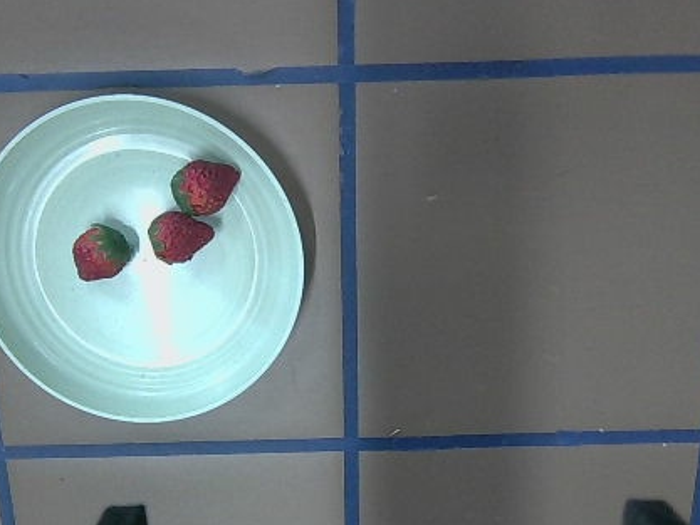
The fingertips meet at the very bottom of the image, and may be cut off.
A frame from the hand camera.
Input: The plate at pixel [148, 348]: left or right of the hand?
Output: left
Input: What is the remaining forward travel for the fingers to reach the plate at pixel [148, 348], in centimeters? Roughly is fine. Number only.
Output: 34
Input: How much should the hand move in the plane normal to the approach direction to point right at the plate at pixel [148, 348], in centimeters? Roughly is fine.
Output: 13 left, 5 down
